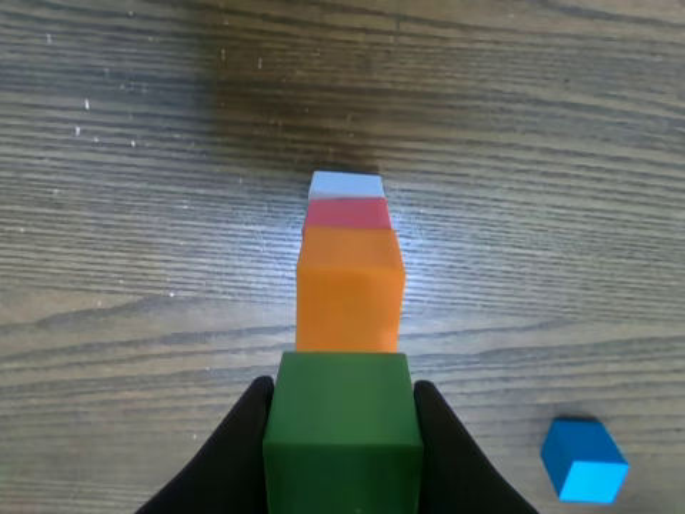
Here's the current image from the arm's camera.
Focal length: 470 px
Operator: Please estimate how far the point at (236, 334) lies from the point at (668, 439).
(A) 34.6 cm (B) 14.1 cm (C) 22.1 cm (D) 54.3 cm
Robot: (C) 22.1 cm
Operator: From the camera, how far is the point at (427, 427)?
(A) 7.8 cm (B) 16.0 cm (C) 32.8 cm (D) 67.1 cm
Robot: (A) 7.8 cm
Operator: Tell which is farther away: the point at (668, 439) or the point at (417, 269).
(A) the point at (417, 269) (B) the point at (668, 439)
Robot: (B) the point at (668, 439)
